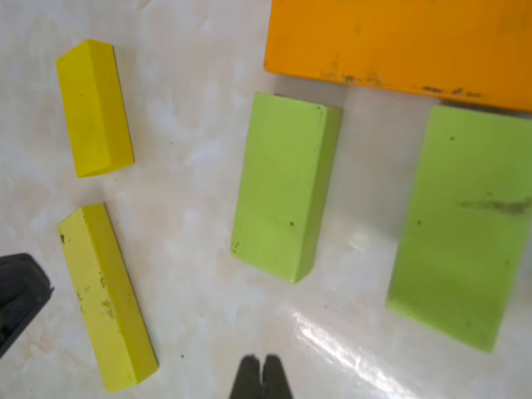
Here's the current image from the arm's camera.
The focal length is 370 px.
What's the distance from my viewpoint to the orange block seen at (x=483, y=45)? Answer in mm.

The camera is 98 millimeters from the orange block seen at (x=483, y=45).

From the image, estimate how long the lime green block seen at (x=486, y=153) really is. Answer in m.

Roughly 0.058 meters.

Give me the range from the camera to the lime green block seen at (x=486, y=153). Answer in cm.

I'd say 9.9 centimeters.

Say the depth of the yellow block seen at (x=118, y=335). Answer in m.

0.185 meters.

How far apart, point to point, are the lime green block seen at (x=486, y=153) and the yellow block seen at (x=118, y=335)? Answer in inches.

It comes to 7.0 inches.

